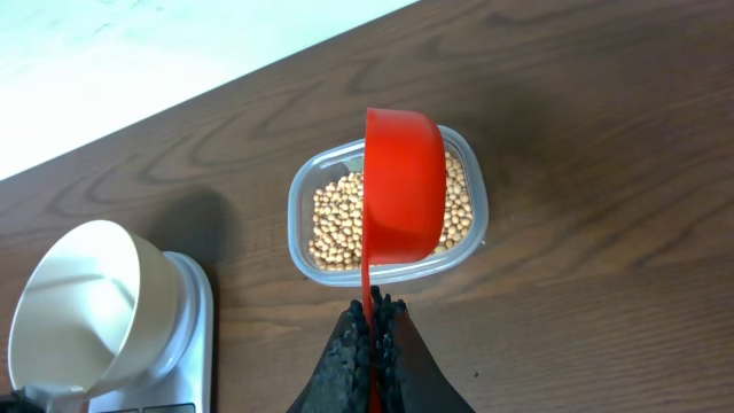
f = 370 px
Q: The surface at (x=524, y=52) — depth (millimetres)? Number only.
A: 371
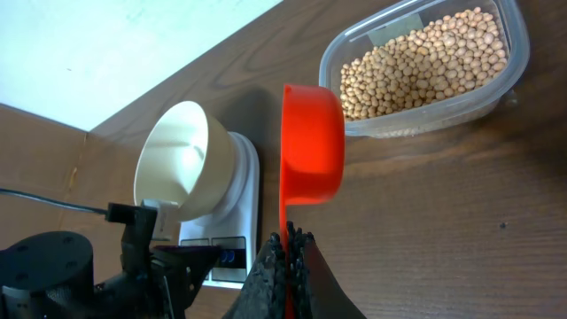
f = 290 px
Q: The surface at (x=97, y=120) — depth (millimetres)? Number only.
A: 923
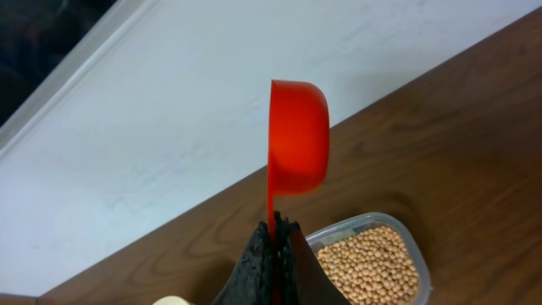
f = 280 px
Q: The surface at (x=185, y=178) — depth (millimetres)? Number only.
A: 578
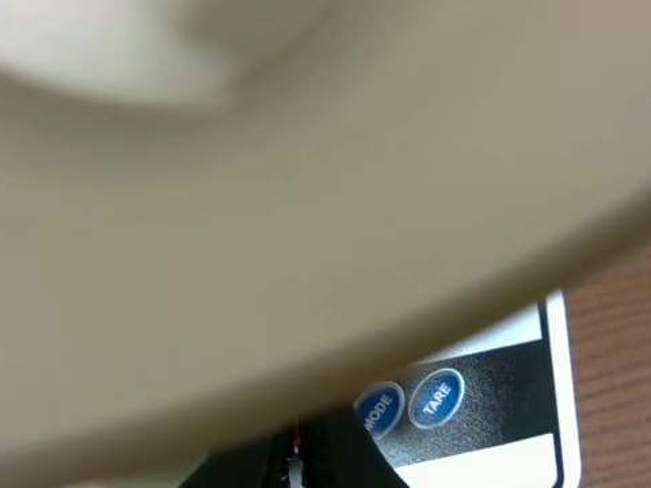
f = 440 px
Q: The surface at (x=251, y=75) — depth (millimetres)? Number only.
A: 94
